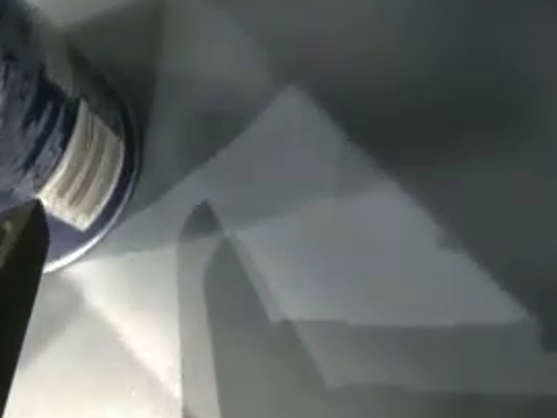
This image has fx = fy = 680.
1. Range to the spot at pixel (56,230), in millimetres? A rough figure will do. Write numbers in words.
One hundred sixty-three millimetres.
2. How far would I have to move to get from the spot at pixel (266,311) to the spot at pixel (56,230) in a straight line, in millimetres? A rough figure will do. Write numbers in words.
Sixty-two millimetres.
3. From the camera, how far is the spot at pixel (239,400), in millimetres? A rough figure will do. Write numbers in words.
One hundred eighty-four millimetres.
